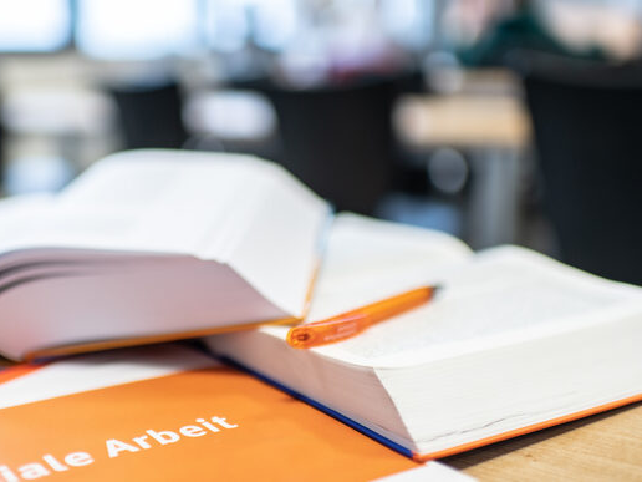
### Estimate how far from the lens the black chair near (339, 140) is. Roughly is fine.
166 inches

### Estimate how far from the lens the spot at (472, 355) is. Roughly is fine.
43 inches

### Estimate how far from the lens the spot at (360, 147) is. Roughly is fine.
167 inches

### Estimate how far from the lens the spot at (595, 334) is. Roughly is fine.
45 inches

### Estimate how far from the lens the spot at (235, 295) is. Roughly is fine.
48 inches

